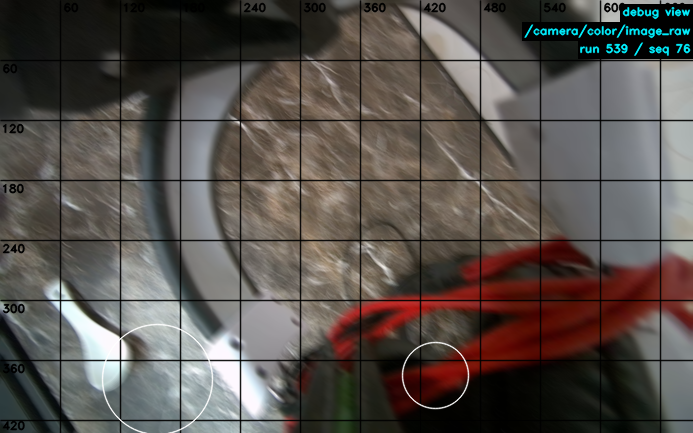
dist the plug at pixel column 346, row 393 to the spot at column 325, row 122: 38 centimetres
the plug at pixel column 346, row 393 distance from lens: 7 centimetres
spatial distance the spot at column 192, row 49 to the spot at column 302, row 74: 38 centimetres
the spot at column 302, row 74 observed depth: 40 centimetres
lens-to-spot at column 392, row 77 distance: 44 centimetres
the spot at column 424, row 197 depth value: 41 centimetres
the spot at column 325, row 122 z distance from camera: 40 centimetres
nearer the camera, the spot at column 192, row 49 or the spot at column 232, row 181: the spot at column 192, row 49
